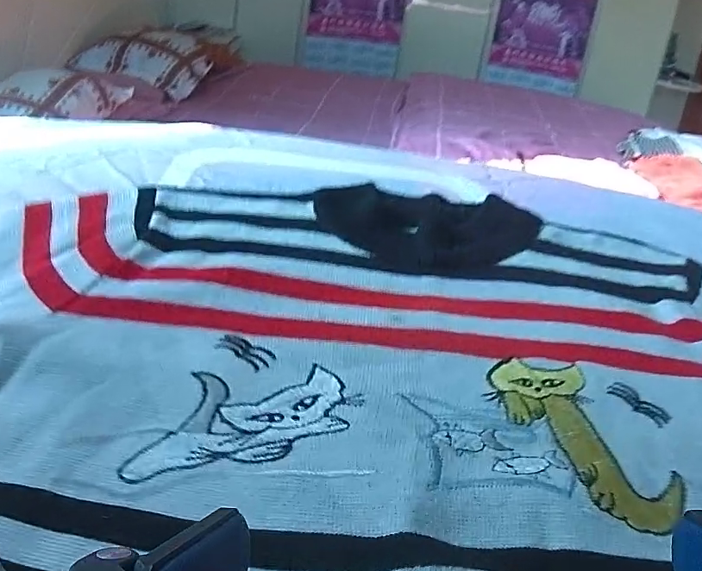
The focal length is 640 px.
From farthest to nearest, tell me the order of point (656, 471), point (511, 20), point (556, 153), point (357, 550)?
point (511, 20) → point (556, 153) → point (656, 471) → point (357, 550)

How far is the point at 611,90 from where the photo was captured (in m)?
2.551

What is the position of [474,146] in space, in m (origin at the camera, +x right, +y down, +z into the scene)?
(0.260, -0.305, 1.374)

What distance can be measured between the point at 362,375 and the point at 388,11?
8.092 feet

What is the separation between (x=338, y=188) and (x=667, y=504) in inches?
12.03

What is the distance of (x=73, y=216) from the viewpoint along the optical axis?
0.395m

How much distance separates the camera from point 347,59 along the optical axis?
256.6cm

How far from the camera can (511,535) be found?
211mm

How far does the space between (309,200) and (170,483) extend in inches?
9.88

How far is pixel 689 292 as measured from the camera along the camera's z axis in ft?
1.246

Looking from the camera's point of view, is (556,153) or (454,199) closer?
(454,199)

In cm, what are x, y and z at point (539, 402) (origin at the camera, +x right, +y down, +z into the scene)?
(8.4, 5.2, 28.1)

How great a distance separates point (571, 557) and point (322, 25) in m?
2.587

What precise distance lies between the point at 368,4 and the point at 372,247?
7.702ft

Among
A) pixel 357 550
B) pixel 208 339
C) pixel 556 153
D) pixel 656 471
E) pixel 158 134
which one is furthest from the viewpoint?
pixel 556 153

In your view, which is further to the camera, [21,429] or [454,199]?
[454,199]

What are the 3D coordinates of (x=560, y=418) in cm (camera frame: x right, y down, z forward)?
(9.2, 5.8, 27.2)

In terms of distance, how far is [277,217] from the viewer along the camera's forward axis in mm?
409

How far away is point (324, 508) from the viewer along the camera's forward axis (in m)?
0.219

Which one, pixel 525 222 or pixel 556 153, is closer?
pixel 525 222

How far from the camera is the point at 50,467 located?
0.725 ft

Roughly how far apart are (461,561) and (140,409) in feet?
0.464

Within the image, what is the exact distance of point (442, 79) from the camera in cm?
196.4
